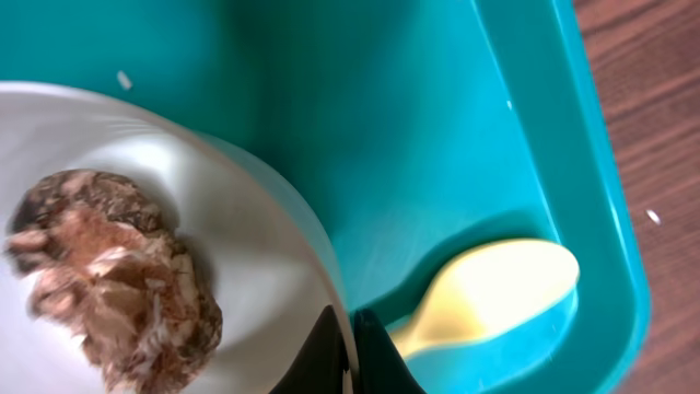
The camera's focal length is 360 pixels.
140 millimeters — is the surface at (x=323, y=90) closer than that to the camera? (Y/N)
Y.

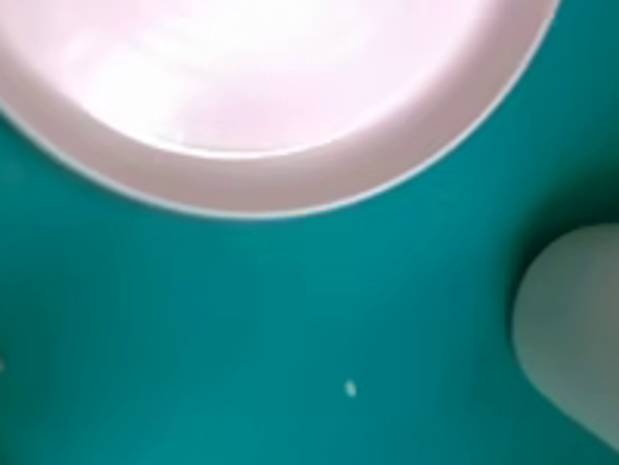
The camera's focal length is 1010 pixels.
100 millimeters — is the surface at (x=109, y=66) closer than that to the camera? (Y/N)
N.

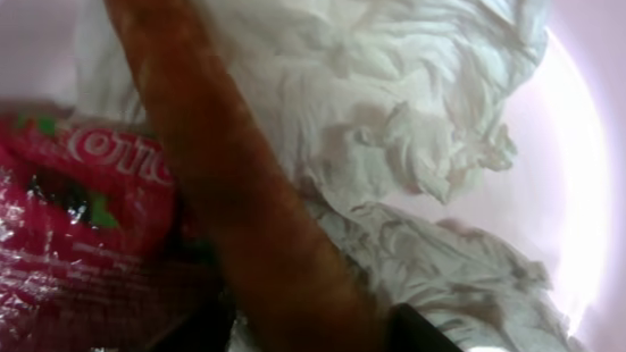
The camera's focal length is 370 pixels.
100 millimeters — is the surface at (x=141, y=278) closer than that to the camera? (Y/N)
Y.

